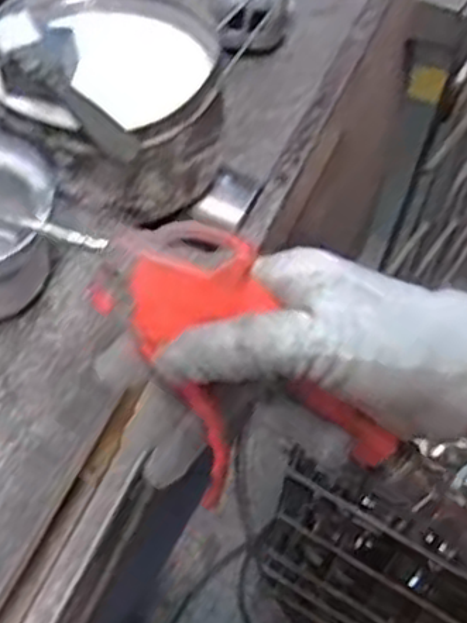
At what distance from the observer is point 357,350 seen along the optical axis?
1.032 ft

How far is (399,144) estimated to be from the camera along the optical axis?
112.0 cm

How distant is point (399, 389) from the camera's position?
319 millimetres

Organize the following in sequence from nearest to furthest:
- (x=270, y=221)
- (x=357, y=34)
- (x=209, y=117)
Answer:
(x=209, y=117)
(x=270, y=221)
(x=357, y=34)

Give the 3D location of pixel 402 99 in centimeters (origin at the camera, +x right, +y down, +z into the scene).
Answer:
(19.2, -23.8, 105.4)

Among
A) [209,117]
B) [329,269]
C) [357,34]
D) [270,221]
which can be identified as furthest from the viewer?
[357,34]

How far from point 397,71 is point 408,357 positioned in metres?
0.752

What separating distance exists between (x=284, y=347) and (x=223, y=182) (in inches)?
14.32

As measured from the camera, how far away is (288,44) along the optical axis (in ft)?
2.636

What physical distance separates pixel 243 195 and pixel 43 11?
17.9cm

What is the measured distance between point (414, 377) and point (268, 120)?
0.483 metres

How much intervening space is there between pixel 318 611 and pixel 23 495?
599 millimetres

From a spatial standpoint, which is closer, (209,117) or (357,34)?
(209,117)

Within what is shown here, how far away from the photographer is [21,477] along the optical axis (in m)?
0.479

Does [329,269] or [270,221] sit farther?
[270,221]

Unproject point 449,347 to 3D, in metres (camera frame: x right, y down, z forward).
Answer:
(0.076, 0.013, 0.321)

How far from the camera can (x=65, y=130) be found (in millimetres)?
540

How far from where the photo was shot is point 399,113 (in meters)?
1.075

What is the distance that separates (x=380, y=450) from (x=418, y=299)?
0.064 meters

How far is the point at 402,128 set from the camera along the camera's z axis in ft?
3.598

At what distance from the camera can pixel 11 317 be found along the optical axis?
529 mm

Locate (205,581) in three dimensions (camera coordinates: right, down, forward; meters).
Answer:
(-0.035, 0.339, 1.113)
